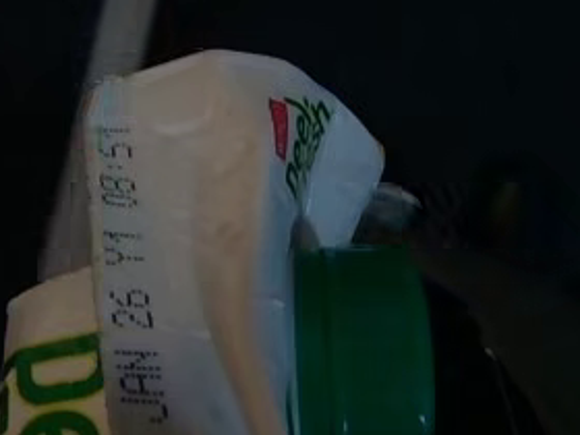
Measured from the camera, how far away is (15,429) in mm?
95

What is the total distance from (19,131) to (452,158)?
32.5 centimetres

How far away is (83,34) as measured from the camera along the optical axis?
57.3 cm

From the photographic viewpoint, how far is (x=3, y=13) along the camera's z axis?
0.555 meters

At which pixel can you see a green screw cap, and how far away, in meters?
[361,382], 0.074 meters

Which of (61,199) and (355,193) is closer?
(355,193)

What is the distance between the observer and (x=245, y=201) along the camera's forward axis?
7.6cm

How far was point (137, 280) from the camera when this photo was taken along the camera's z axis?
72 mm

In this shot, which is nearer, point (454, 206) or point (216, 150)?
point (216, 150)

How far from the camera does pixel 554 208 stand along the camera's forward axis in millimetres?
689

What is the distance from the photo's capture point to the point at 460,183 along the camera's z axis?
2.159ft

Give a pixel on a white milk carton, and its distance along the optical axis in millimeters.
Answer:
[177, 402], 67 millimeters

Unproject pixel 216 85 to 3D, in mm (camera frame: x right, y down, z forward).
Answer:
(-8, -13, 85)

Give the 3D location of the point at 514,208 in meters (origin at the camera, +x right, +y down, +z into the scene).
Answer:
(0.181, -0.007, 0.676)

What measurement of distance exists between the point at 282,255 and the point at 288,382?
1.2cm

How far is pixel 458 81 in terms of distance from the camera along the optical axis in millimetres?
653

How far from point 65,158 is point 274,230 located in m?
0.526

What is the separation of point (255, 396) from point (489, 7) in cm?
63.5

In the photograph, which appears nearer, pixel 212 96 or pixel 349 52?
pixel 212 96
